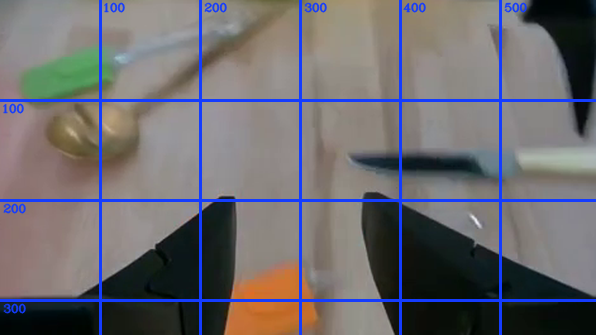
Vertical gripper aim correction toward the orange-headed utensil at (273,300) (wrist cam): Down
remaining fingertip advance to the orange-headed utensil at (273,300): 78 mm
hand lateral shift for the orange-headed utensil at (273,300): Left by 2 mm
